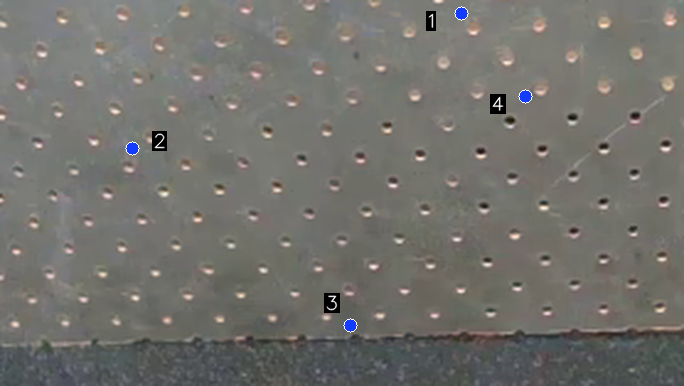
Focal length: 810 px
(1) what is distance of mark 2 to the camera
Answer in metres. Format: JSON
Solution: {"value_m": 0.374}
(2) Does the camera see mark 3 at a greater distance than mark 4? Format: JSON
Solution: {"value": true}
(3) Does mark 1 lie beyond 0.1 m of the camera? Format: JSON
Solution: {"value": true}
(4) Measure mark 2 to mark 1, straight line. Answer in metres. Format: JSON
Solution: {"value_m": 0.157}
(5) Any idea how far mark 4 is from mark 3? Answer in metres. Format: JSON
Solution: {"value_m": 0.138}
